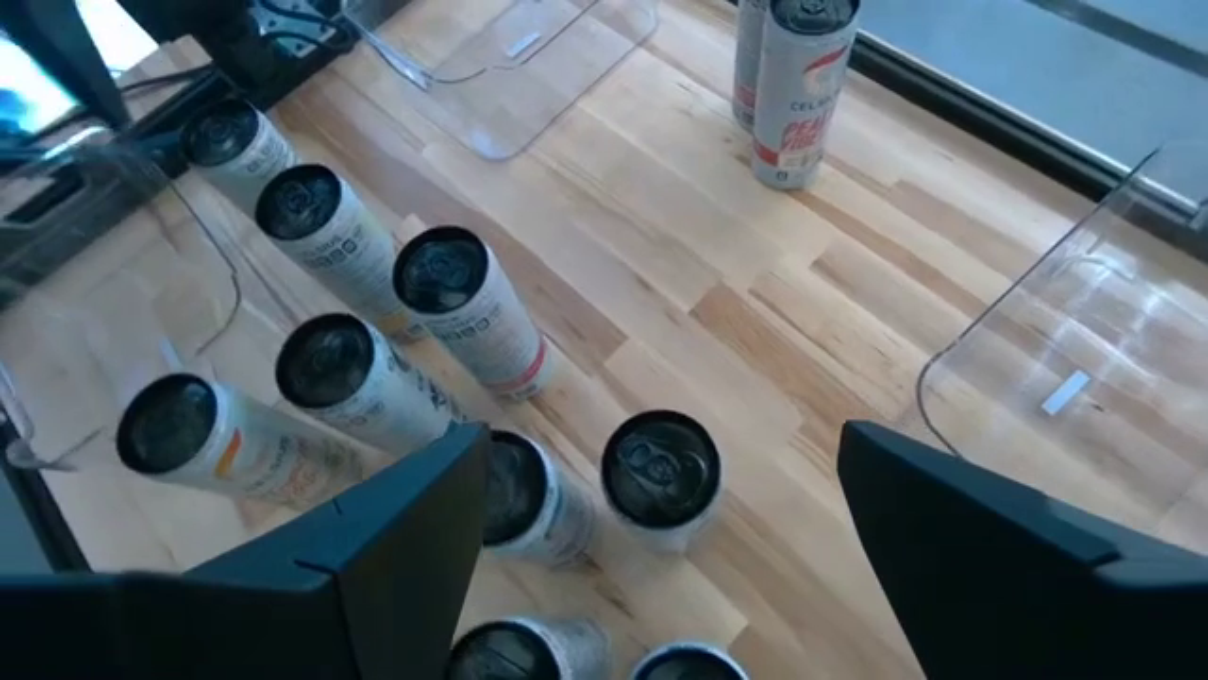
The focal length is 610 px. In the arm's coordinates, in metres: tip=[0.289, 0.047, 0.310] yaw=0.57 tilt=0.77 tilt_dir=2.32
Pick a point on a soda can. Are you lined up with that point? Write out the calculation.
Soda can: at (316, 223)
Going straight down, the gripper lands at: (713, 552)
Offset right in the picture ≈ -0.216 m
Offset up in the picture ≈ 0.173 m
Picture right, in the arm's axes = (cos(yaw), sin(yaw)) = (cos(0.57), sin(0.57)) = (0.842, 0.540)
Picture up, in the arm's axes = (-sin(yaw), cos(yaw)) = (-0.540, 0.842)
Move = offset right × picture right + offset up × picture up = -0.216 × (0.842, 0.540) + 0.173 × (-0.540, 0.842) = (-0.275, 0.029) m
Target = tip + move = (0.289, 0.047) + (-0.275, 0.029) = (0.014, 0.076) m
Distance to move = √((-0.275)² + 0.029²) = 0.277 m
Lined up (within 0.02 m)? 0.277 ≥ 0.02, so no
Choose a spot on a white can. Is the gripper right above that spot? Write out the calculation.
White can: at (202, 437)
Going straight down, the gripper lands at: (713, 552)
Offset right in the picture ≈ -0.250 m
Offset up in the picture ≈ 0.047 m
Picture right, in the arm's axes = (cos(yaw), sin(yaw)) = (cos(0.57), sin(0.57)) = (0.842, 0.540)
Picture up, in the arm's axes = (-sin(yaw), cos(yaw)) = (-0.540, 0.842)
Move = offset right × picture right + offset up × picture up = -0.250 × (0.842, 0.540) + 0.047 × (-0.540, 0.842) = (-0.236, -0.095) m
Target = tip + move = (0.289, 0.047) + (-0.236, -0.095) = (0.053, -0.048) m
Distance to move = √((-0.236)² + (-0.095)²) = 0.254 m
Lined up (within 0.02 m)? 0.254 ≥ 0.02, so no
